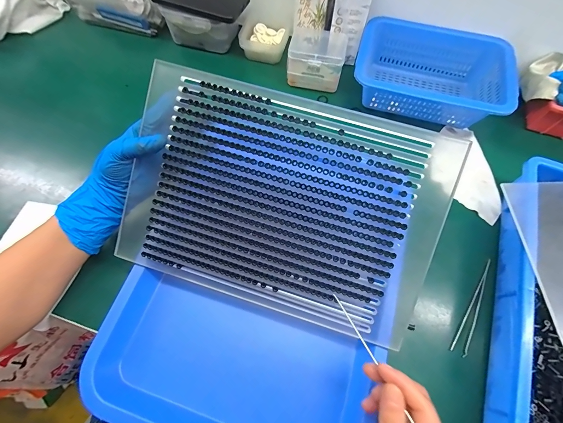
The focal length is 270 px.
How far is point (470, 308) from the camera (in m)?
0.33
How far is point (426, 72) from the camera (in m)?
0.41
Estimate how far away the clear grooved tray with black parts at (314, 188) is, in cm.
29.7
